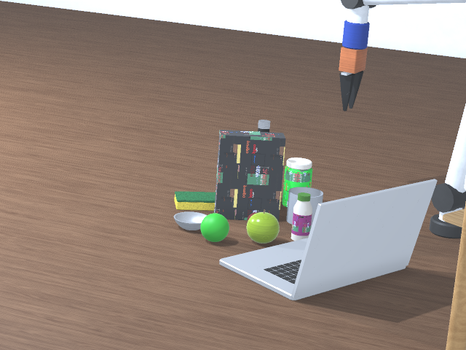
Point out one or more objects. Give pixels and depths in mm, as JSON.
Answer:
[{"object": "laptop", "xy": [342, 243], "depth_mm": 2161}, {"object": "ball", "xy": [215, 227], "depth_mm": 2415}]

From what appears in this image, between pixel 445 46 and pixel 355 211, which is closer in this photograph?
pixel 355 211

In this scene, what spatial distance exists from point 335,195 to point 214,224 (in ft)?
1.84

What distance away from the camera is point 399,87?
14.450ft

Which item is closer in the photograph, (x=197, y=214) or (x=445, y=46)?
(x=197, y=214)

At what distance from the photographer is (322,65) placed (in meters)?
4.78

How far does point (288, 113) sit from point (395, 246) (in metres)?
1.55

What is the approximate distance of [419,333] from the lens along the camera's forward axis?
2038 millimetres

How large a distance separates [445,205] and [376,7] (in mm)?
2906

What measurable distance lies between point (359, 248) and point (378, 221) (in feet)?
0.23

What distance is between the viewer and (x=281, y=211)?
2.71 m

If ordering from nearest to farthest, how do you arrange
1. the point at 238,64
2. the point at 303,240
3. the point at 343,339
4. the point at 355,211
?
the point at 343,339, the point at 355,211, the point at 303,240, the point at 238,64

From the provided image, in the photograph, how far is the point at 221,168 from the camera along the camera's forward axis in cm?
257.6

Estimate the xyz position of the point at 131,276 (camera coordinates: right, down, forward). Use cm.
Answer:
(-21.3, 21.3, 221.7)

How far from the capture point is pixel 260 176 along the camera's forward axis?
8.488 ft

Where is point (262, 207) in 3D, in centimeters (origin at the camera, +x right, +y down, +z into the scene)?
(7.3, 8.0, 261.1)

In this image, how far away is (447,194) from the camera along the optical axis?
8.425 feet

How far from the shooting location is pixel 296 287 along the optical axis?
213.3 cm
